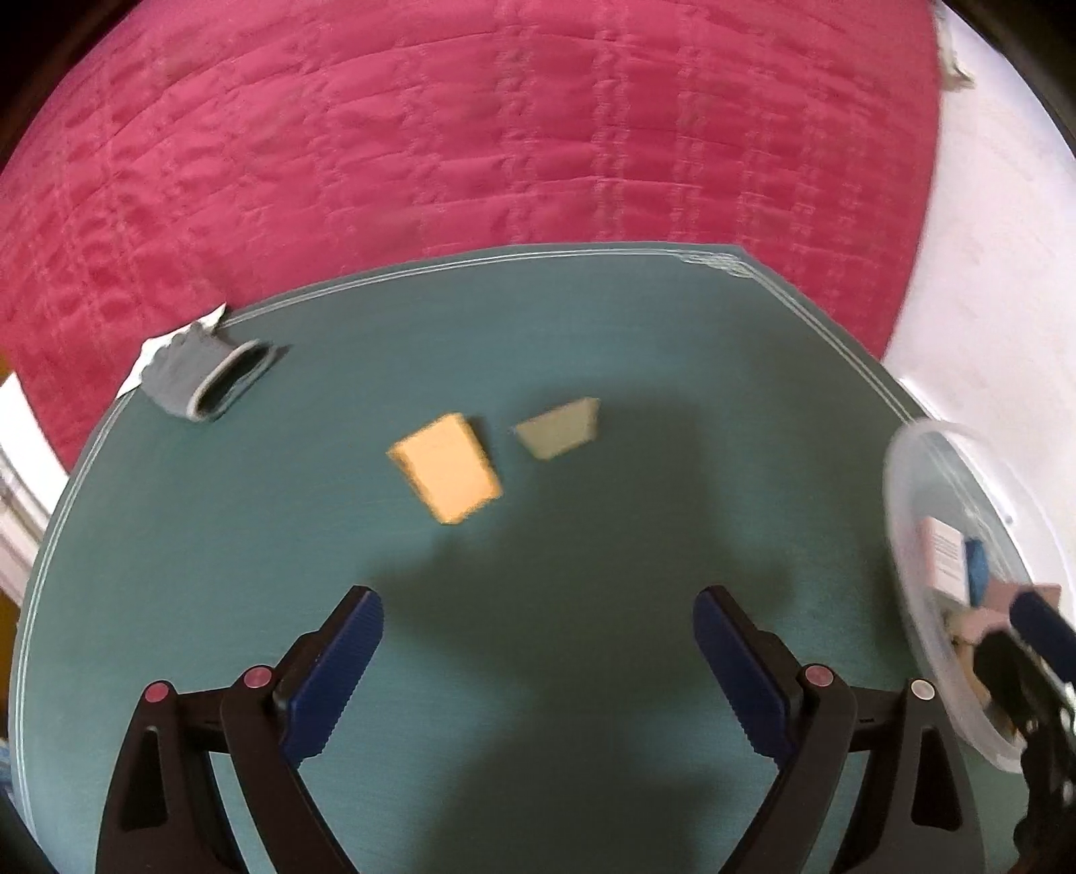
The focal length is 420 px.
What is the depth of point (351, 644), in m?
0.087
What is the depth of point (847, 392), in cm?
24.2
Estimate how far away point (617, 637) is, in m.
0.143
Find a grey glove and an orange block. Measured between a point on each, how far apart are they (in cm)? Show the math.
Grey glove: pixel (196, 377), depth ≈ 24.3 cm
Orange block: pixel (442, 459), depth ≈ 17.5 cm
Offset across the image ≈ 24.7 cm
Depth offset = 24.3 - 17.5 = 6.8 cm
Total distance = √(offset across the image² + depth offset²) = √(24.7² + 6.8²) = 25.6 cm
